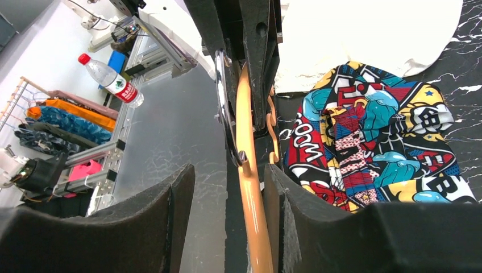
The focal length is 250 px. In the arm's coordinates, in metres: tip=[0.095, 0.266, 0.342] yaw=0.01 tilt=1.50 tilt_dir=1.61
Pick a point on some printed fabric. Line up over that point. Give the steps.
Printed fabric: pixel (370, 154)
Going straight down, the gripper lands at: (325, 256)
Error right in the image ~ 0.108 m
Error up in the image ~ 0.136 m
Image right, in the arm's axes = (cos(yaw), sin(yaw)) = (cos(0.01), sin(0.01)) = (1.000, 0.010)
Image up, in the arm's axes = (-sin(yaw), cos(yaw)) = (-0.010, 1.000)
Move = error right * image right + error up * image up = 0.108 * (1.000, 0.010) + 0.136 * (-0.010, 1.000) = (0.107, 0.137) m
New position = tip + move = (0.095, 0.266) + (0.107, 0.137) = (0.202, 0.403) m
Length of the move = sqrt(0.107**2 + 0.137**2) = 0.174 m
Lined up to begin with (within 0.02 m)? 0.174 >= 0.02, so no
